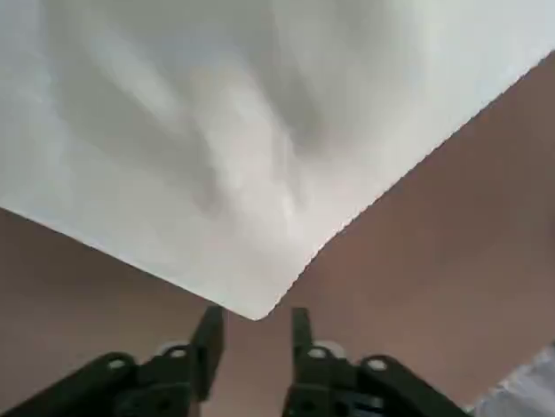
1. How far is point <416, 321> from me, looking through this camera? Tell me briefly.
In camera coordinates, point <416, 321> has a depth of 30.1 centimeters.
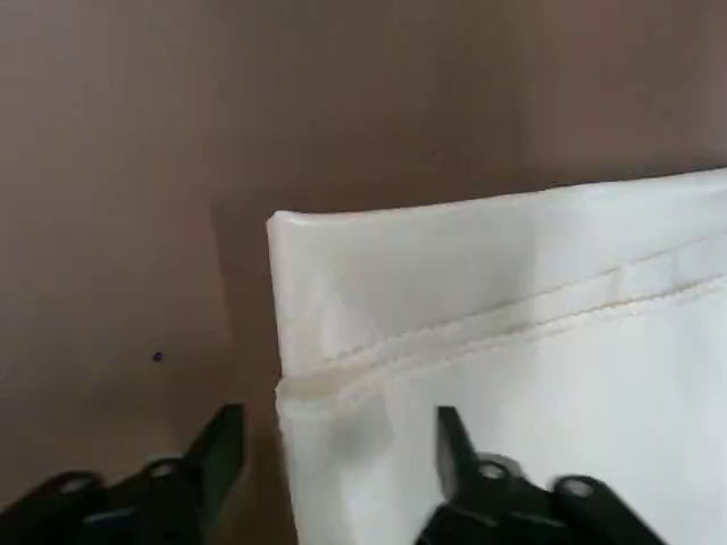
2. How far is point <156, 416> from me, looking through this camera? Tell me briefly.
In camera coordinates, point <156, 416> has a depth of 16.5 centimeters.
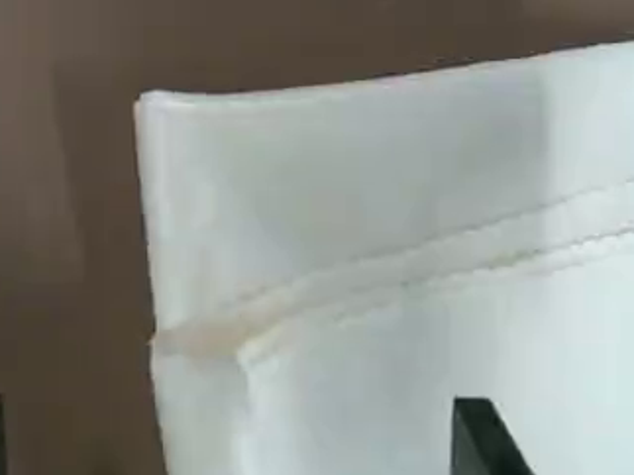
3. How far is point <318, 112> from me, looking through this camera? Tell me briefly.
In camera coordinates, point <318, 112> has a depth of 20.6 centimeters.
